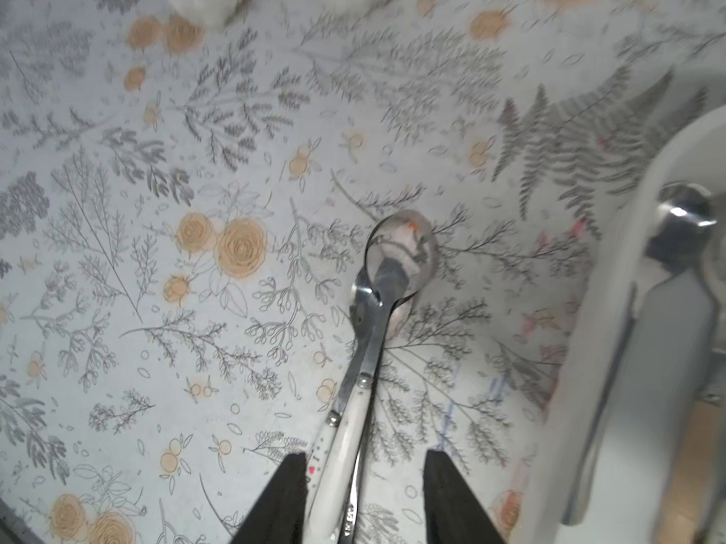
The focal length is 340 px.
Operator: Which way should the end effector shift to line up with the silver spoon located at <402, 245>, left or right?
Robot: right
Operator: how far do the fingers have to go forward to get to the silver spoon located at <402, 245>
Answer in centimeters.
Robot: 13.0
